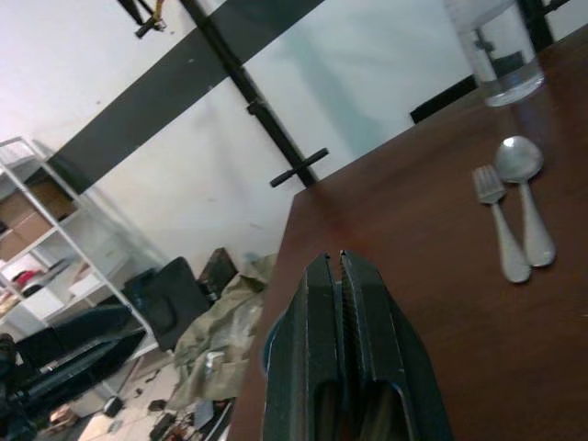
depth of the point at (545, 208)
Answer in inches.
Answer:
roughly 11.7 inches
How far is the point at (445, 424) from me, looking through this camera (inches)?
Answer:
roughly 2.4 inches
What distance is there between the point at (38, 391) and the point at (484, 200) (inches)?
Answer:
roughly 14.4 inches
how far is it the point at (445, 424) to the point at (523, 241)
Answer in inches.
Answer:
roughly 10.6 inches
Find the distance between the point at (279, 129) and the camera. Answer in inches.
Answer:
roughly 50.5 inches
